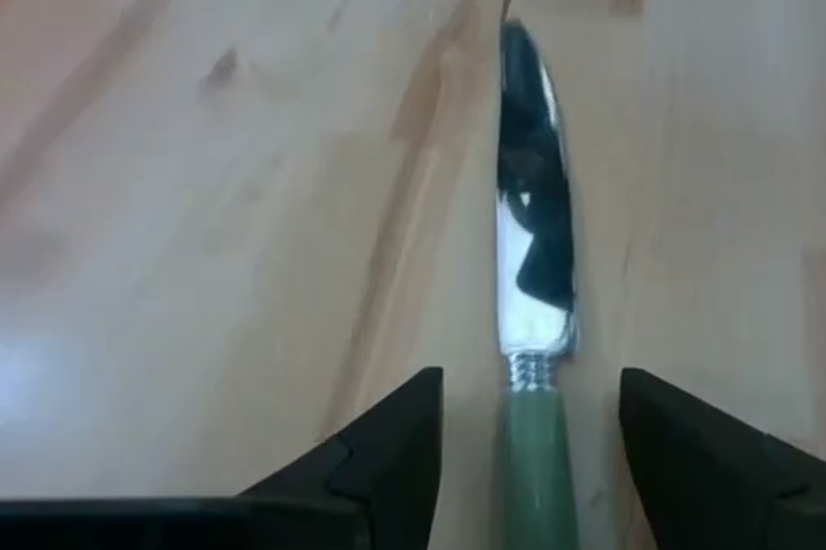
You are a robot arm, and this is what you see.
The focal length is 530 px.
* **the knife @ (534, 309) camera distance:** 12 cm
